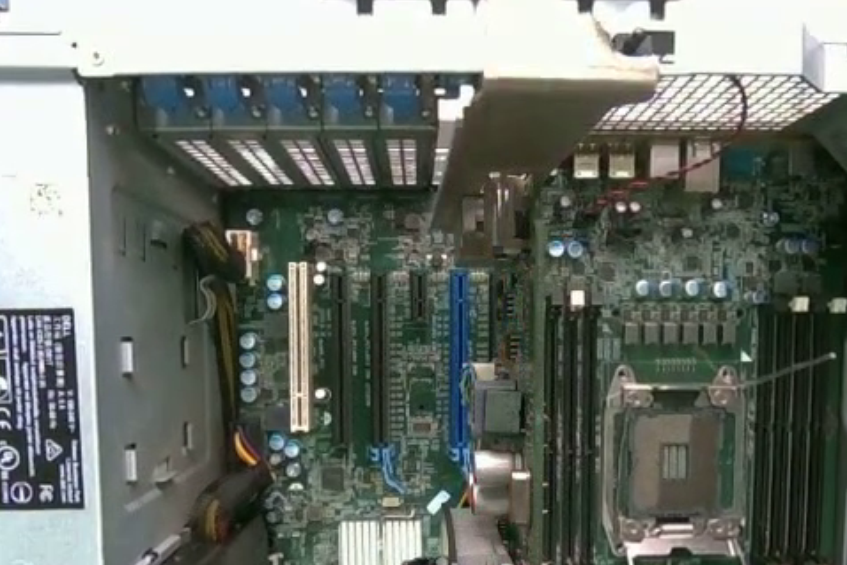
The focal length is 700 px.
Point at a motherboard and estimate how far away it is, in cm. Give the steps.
Location: (644, 356)
Edges: (241, 417), (836, 408)
Span in the image = √((836 − 241)² + (417 − 408)²) = 595 px
Real span ≈ 31.7 cm
Distance = focal length × real span / span in the image = 700 × 31.7 / 595 = 37.3 cm
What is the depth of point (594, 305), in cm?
35.7
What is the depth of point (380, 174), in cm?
32.5
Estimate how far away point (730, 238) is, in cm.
36.6
